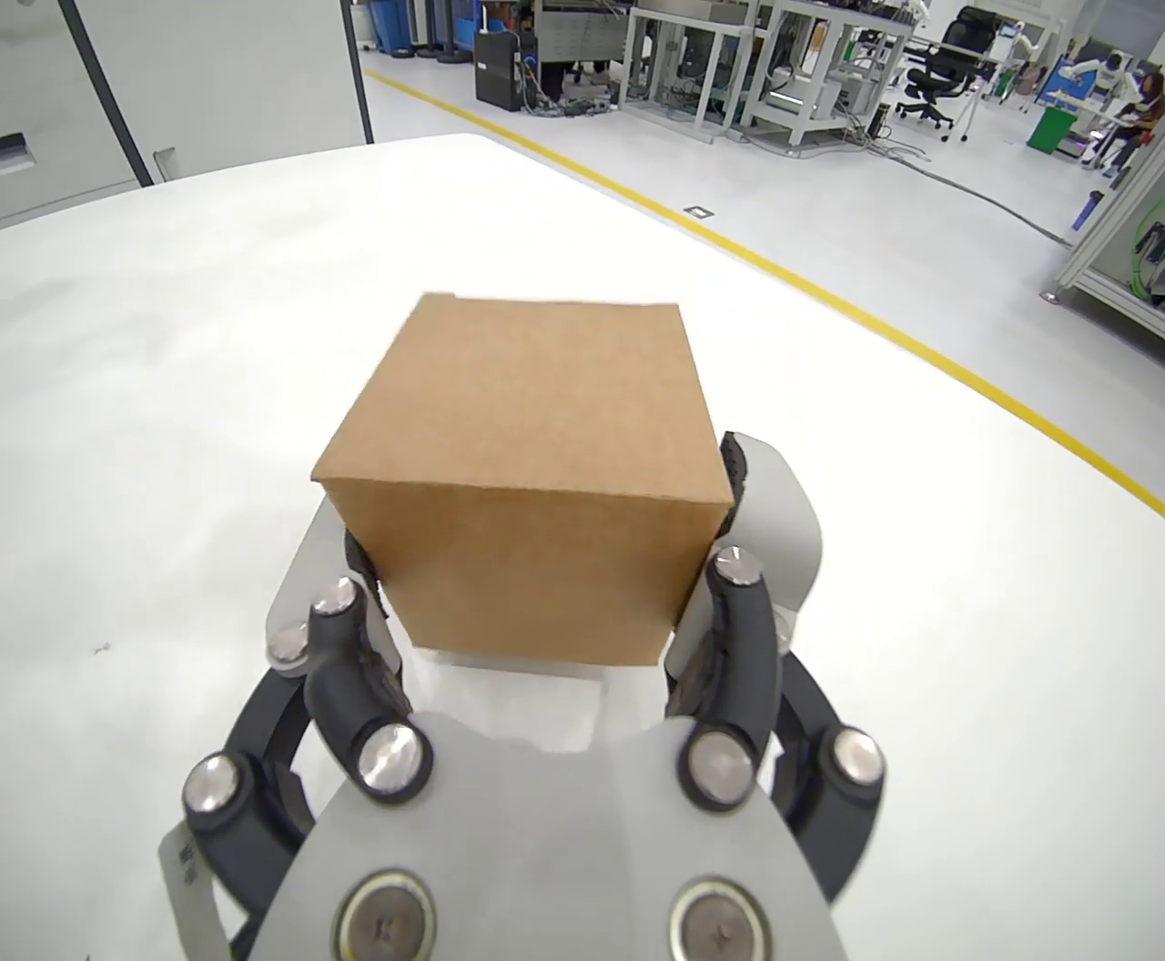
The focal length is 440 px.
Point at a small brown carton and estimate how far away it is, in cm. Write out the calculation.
Pixel: (528, 456)
Edge pixels: (313, 469), (728, 488)
Size in pixels = sqrt((728 - 313)**2 + (488 - 469)**2) = 415 px
Physical size ~ 7.8 cm
Depth = focal length * physical size / size in pixels = 440 * 7.8 / 415 = 8.3 cm
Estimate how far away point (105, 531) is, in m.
0.18
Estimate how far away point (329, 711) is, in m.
0.07
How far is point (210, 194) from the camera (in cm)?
40.2
